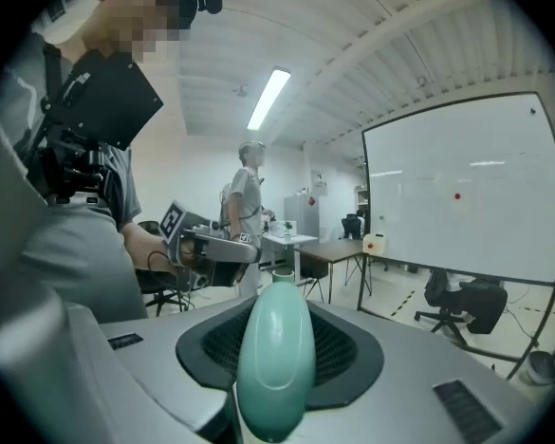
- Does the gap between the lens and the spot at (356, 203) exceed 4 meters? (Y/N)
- Y
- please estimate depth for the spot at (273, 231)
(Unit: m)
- About 3.033 meters.
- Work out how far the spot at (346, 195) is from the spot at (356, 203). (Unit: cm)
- Estimated: 62.9 centimeters.
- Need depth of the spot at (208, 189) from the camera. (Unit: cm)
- The spot at (208, 189) sits about 302.0 centimeters away.
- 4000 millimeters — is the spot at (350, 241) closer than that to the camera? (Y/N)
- Y
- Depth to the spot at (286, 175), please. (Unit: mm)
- Roughly 3761 millimeters.
